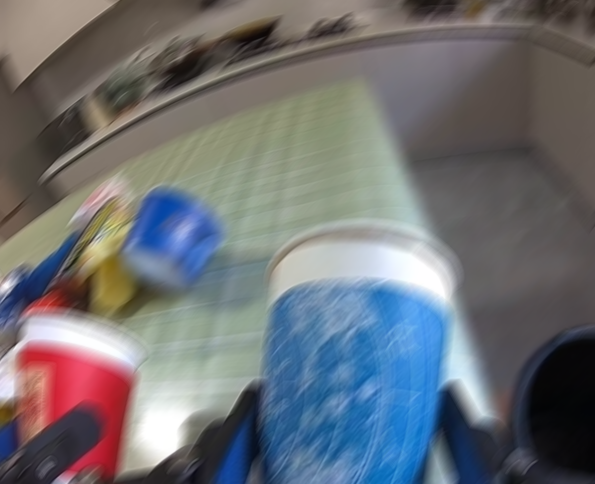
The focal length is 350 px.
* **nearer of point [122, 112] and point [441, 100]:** point [441, 100]
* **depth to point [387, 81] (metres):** 1.5
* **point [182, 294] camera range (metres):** 0.3
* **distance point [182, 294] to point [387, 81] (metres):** 1.6
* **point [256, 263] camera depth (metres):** 0.3
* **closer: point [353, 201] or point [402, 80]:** point [353, 201]
